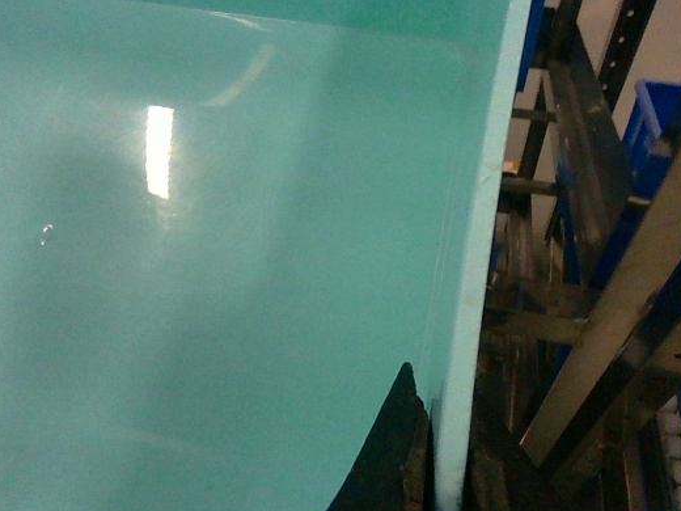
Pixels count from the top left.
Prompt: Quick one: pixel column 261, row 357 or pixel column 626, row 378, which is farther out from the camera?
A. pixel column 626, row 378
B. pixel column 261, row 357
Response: A.

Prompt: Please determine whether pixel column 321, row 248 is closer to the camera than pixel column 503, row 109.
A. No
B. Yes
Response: A.

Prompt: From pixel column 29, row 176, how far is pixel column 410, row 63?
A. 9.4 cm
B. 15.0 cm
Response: B.

